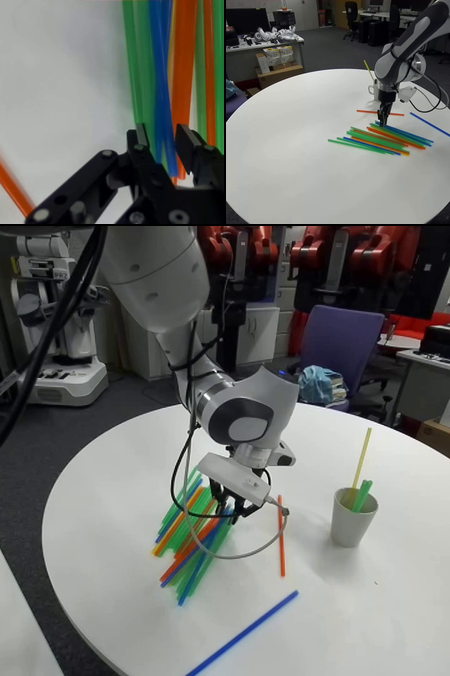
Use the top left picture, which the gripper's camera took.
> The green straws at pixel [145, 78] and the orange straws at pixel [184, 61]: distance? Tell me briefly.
Around 3.4 cm, point to point.
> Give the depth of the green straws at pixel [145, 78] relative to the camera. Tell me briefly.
Approximately 16.1 cm.
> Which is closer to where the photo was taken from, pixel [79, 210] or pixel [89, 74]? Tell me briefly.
pixel [79, 210]
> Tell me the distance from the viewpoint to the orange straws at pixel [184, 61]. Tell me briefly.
16.6 cm.
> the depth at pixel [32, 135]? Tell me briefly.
About 17.6 cm.
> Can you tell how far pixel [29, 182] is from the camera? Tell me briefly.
The depth is 18.6 cm.
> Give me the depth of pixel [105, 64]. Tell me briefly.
Maybe 17.1 cm.
